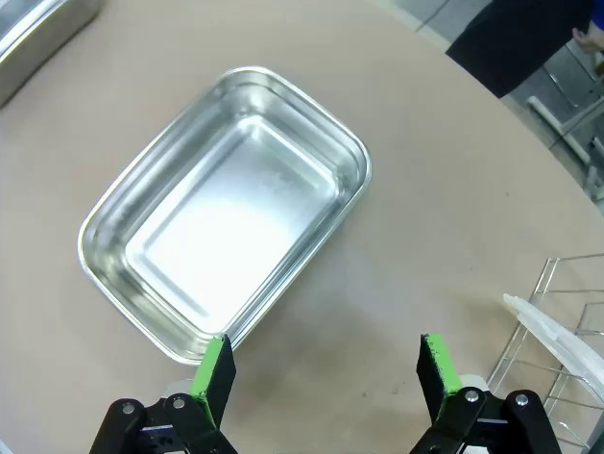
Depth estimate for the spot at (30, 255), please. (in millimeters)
238 millimeters.
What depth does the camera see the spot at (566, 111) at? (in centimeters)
141.4 centimeters.
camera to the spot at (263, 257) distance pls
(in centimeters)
25.8 centimeters.
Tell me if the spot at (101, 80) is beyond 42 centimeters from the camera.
Nope.
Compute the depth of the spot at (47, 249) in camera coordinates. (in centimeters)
24.1 centimeters.
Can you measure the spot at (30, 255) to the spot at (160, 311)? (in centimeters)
13.7 centimeters.
